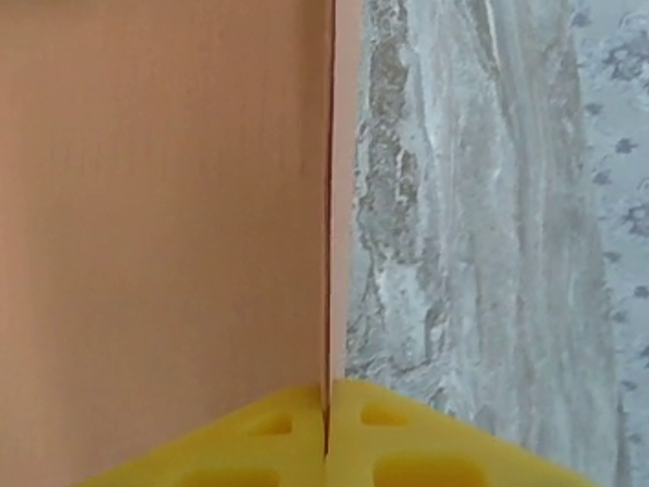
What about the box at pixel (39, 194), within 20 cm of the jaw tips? yes
